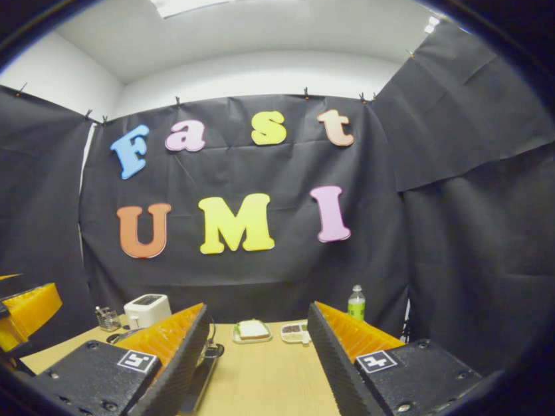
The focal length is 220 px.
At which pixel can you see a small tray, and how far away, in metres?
[295,332], 0.681 metres

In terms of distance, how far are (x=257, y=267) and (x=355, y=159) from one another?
87.1cm

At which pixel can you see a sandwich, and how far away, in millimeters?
[251, 330], 672 millimeters

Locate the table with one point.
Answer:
(262, 392)

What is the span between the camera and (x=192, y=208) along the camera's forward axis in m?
1.021

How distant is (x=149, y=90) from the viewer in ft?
4.520

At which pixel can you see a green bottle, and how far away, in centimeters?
(355, 303), 64.7 centimeters

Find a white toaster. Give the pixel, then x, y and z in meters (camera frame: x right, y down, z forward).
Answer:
(147, 308), at (-0.459, 0.402, 0.579)

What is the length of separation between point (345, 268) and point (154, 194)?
1092 millimetres

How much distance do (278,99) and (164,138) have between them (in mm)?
797

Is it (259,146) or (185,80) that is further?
(185,80)

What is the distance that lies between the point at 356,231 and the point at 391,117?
2.801 ft

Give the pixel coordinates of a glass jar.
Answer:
[107,319]

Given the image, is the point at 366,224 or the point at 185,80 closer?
the point at 366,224

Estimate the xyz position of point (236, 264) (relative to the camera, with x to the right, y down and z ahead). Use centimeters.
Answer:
(-19.6, 31.0, 99.9)

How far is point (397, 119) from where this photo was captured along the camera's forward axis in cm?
106.5

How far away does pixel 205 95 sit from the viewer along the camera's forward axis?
49.42 inches

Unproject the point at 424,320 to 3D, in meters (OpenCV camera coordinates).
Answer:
(0.784, 0.622, 0.762)

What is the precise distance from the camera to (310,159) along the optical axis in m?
1.180

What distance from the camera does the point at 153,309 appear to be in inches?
23.99

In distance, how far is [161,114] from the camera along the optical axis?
1.055 meters

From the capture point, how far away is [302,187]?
1142 millimetres
